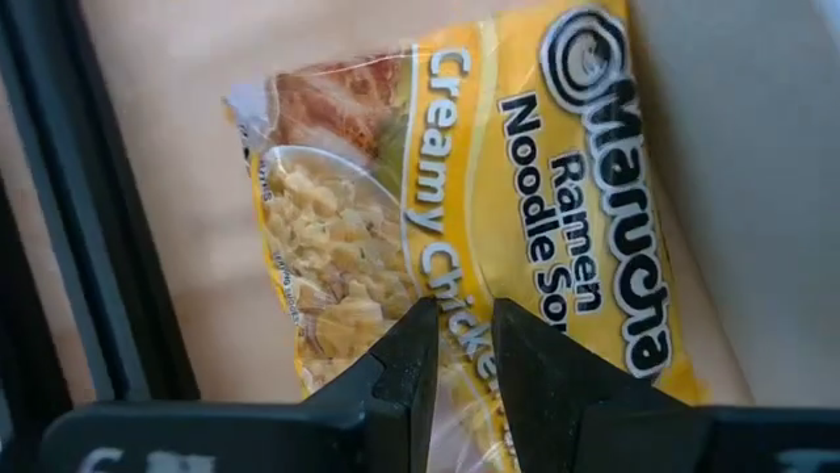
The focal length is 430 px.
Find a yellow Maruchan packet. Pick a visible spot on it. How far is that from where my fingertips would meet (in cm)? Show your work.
Where the fingertips would meet: pixel (463, 315), depth ≈ 11.0 cm
Yellow Maruchan packet: pixel (444, 151), depth ≈ 11.6 cm
Ahead = object depth - fingertip depth = 11.6 - 11.0 = 0.6 cm
Right of the fingertips ≈ -0.5 cm
Down from the fingertips ≈ -4.3 cm
Distance = sqrt(ahead^2 + right^2 + down^2) = sqrt(0.6^2 + (-0.5)^2 + (-4.3)^2) = 4.4 cm
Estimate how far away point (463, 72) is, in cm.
11.3
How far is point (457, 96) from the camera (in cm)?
11.4
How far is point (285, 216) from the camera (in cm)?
12.0
